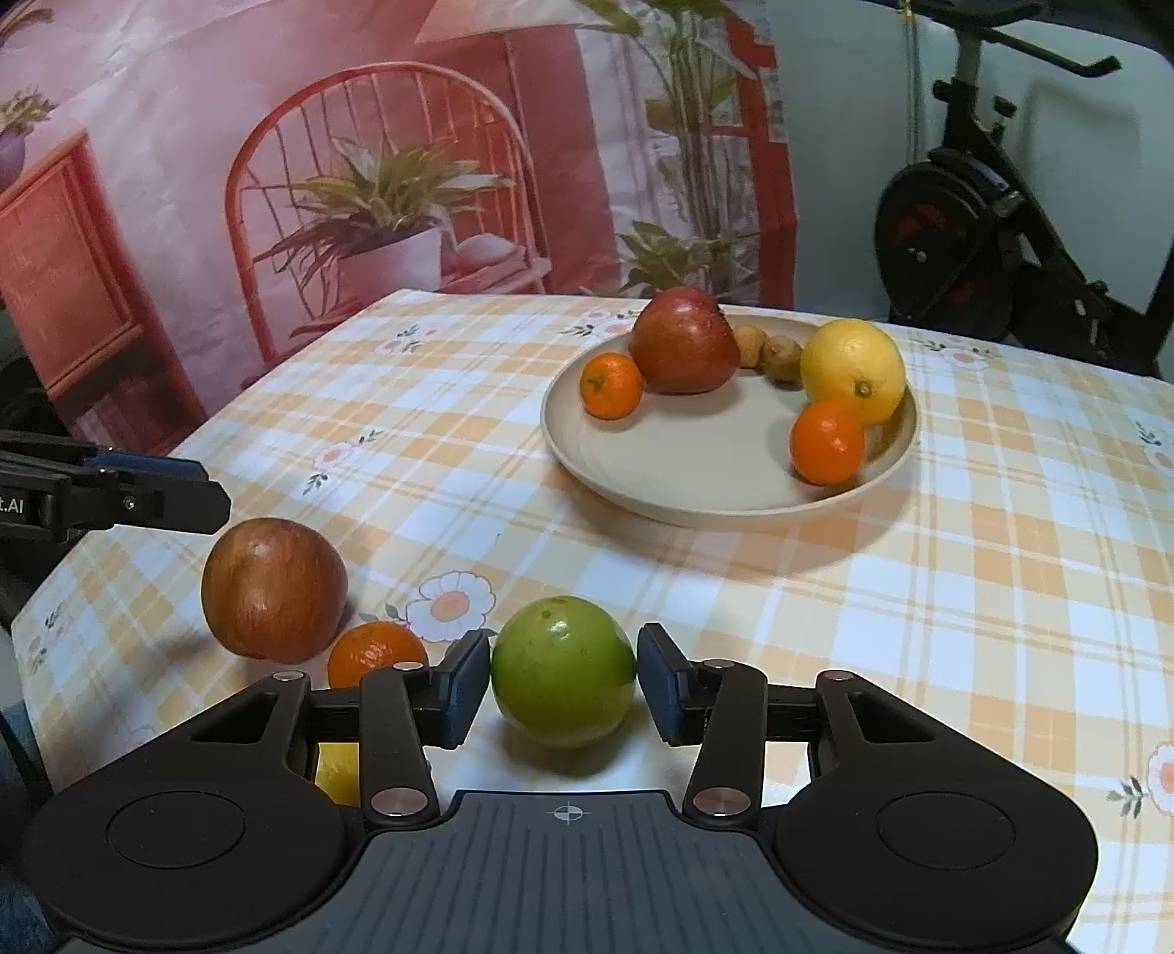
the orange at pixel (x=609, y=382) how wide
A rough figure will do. 0.03 m.
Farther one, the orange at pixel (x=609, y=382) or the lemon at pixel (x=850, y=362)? The orange.
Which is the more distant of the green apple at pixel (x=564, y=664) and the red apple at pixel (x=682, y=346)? The red apple.
